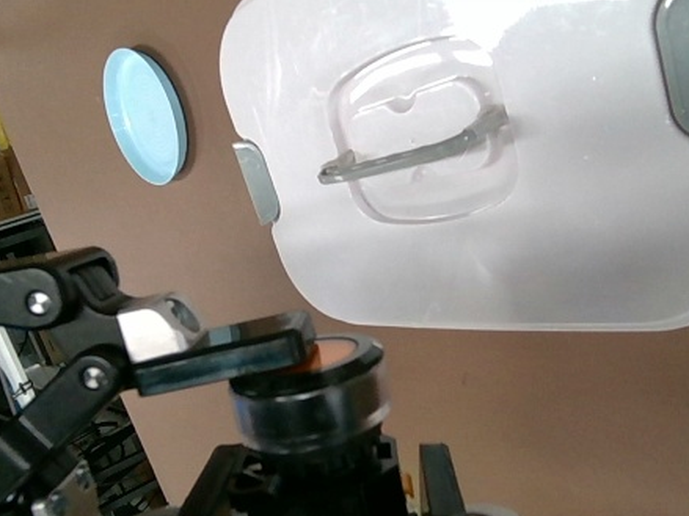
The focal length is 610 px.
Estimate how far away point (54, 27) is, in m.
0.93
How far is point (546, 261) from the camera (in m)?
0.31
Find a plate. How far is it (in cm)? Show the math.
Pixel: (138, 93)
Edges: (129, 49), (163, 184)
Apparent span = √((163 − 129)² + (184 − 49)²) = 139 px
Actual span ≈ 18.0 cm
Distance = focal length × actual span ÷ apparent span = 610 × 18.0 ÷ 139 = 79.0 cm
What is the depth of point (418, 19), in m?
0.31
